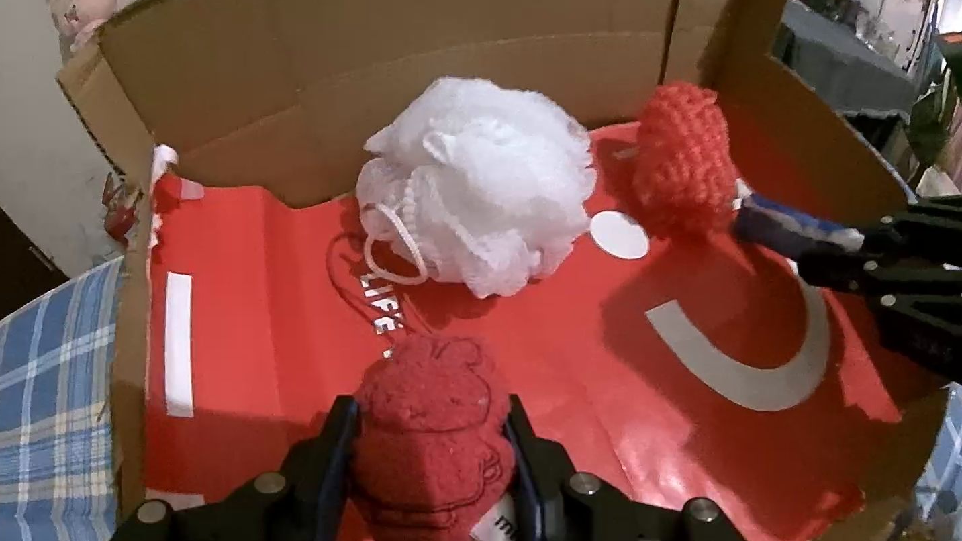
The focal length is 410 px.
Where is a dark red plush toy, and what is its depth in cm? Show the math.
Pixel: (432, 441)
Endpoints: (355, 441), (513, 451)
Size in the image = sqrt((513 - 355)^2 + (451 - 441)^2) = 158 px
True size ≈ 3.7 cm
Distance from the camera = focal length * true size / size in the image = 410 * 3.7 / 158 = 9.6 cm
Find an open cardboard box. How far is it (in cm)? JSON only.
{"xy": [399, 25], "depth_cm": 14.3}
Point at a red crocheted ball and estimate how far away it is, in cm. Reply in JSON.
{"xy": [684, 166], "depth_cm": 15.5}
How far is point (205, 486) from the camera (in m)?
0.108
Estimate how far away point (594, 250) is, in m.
0.178
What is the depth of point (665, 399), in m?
0.139
